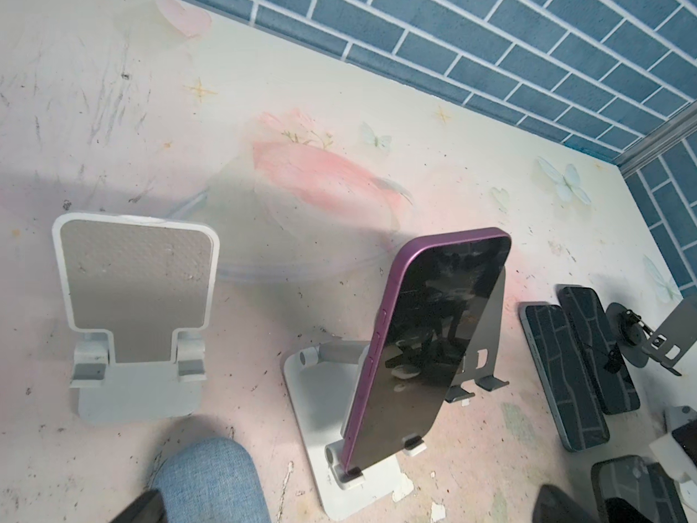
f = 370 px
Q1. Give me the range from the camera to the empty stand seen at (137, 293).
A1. about 18.8 cm

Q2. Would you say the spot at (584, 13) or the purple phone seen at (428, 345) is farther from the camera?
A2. the spot at (584, 13)

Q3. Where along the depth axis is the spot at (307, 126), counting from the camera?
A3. about 41.2 cm

